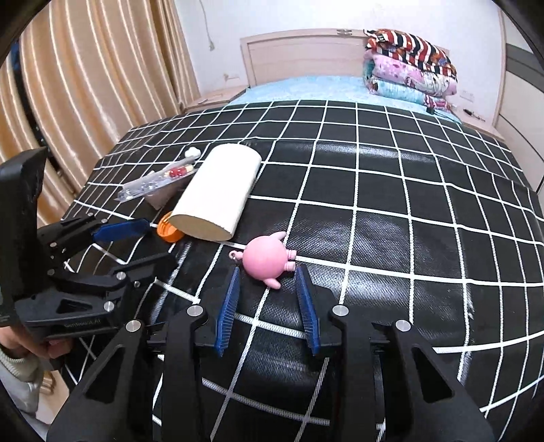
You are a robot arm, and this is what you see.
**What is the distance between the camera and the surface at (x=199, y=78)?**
1681mm

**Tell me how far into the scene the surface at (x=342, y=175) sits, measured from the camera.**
186mm

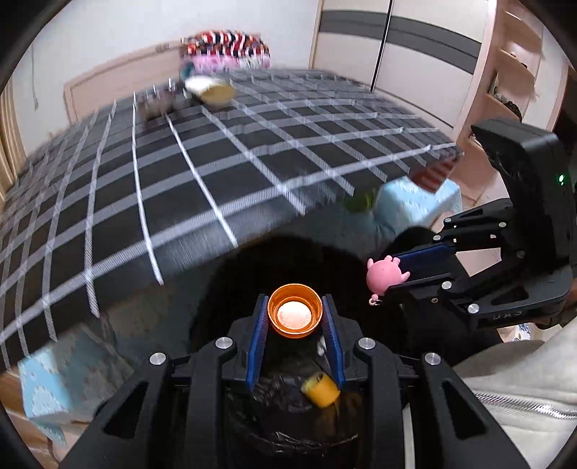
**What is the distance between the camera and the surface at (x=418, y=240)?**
390mm

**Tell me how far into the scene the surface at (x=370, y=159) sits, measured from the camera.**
198mm

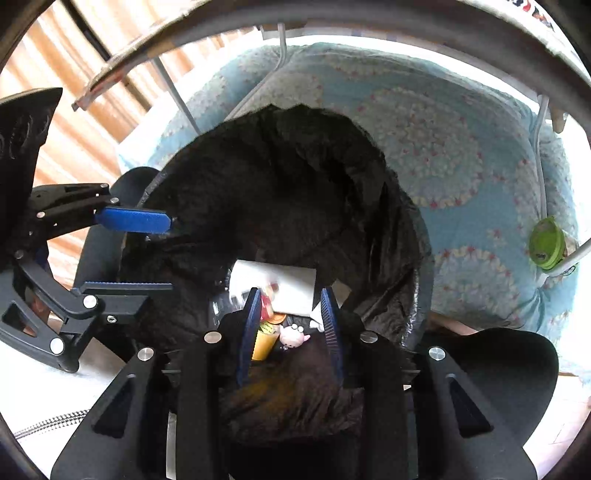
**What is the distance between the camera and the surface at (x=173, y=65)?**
711mm

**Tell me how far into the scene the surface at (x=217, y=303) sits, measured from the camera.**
259mm

